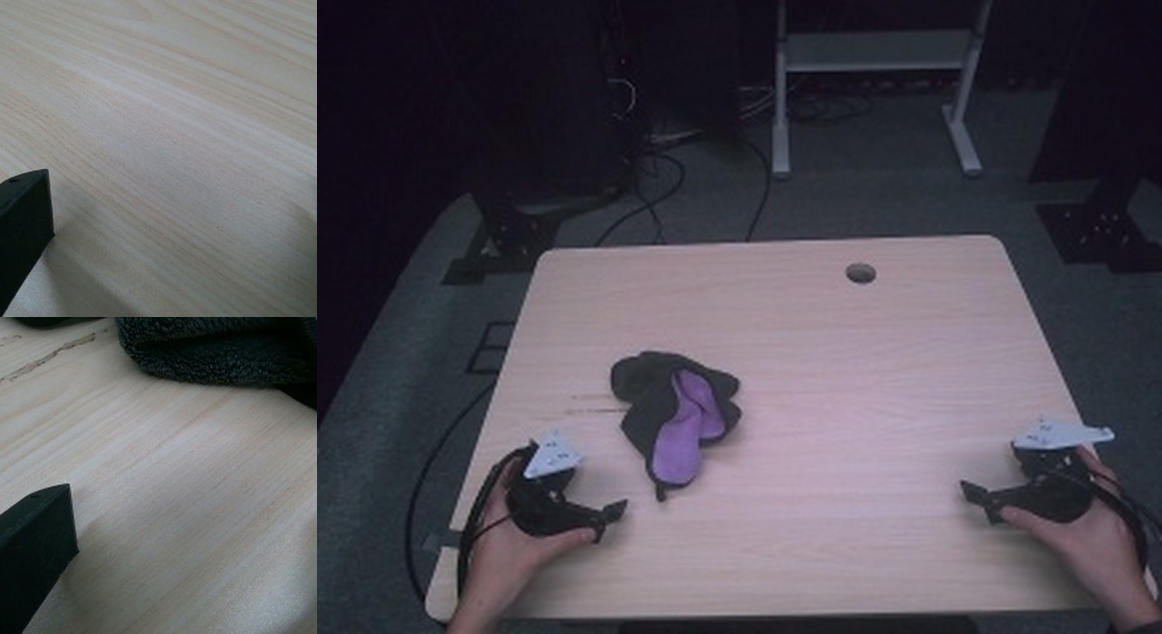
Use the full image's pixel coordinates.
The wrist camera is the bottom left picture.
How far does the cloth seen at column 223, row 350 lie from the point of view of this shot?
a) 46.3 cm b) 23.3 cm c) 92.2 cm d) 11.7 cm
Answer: d
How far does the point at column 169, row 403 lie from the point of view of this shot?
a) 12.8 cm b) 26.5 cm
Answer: a
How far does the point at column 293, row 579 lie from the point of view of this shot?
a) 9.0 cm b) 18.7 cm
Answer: a
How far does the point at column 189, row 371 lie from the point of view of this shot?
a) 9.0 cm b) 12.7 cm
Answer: b
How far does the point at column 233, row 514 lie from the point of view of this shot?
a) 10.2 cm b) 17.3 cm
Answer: a
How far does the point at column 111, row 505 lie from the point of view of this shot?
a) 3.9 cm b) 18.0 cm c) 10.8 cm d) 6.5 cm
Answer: c
